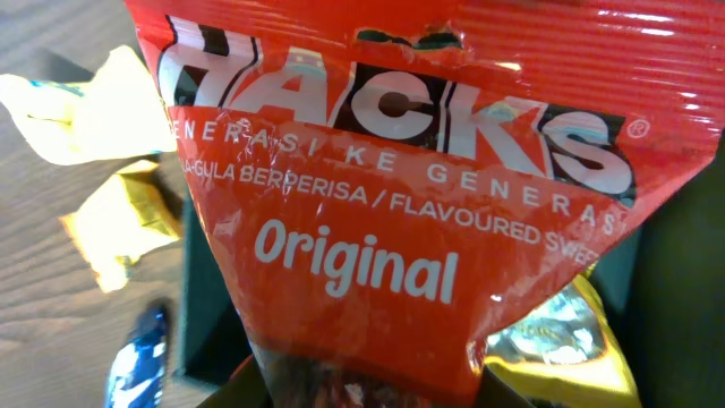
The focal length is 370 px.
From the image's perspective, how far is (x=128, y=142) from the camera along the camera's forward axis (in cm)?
22.8

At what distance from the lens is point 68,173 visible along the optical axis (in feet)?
0.884

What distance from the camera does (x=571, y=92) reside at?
8.2cm

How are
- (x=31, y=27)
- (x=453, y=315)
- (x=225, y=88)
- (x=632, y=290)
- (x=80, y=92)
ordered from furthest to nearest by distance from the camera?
1. (x=31, y=27)
2. (x=80, y=92)
3. (x=632, y=290)
4. (x=225, y=88)
5. (x=453, y=315)

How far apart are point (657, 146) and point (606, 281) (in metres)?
0.127

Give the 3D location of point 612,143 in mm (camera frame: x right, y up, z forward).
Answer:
(55, 13, 80)

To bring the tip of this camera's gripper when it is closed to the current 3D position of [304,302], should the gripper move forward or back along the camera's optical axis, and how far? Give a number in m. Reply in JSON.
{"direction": "back", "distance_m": 0.034}

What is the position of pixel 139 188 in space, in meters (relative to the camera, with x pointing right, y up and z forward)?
(-0.140, 0.009, 0.233)

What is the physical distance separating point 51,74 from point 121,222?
0.137 m

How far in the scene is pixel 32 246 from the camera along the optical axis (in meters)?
0.286

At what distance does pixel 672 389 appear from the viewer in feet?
0.468

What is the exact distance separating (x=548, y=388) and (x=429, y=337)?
0.446 feet

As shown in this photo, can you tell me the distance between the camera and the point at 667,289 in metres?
0.155

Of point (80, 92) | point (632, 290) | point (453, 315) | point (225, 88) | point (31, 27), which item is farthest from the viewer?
point (31, 27)

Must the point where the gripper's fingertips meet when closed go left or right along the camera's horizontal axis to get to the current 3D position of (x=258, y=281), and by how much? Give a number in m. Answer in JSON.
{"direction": "left", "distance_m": 0.017}

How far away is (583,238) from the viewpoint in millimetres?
66

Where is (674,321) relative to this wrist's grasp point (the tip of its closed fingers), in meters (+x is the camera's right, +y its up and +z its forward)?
(0.129, -0.014, 0.054)

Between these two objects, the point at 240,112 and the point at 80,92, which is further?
the point at 80,92

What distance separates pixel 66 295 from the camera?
282 millimetres

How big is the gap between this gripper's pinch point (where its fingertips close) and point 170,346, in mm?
222

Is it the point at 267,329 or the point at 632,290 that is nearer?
the point at 267,329

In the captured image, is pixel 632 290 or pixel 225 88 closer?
pixel 225 88

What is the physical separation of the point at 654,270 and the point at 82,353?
0.378 meters

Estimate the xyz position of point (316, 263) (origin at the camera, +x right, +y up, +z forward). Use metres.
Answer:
(-0.007, -0.010, 0.062)

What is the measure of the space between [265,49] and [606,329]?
0.166 m

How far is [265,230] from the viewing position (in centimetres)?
6.5
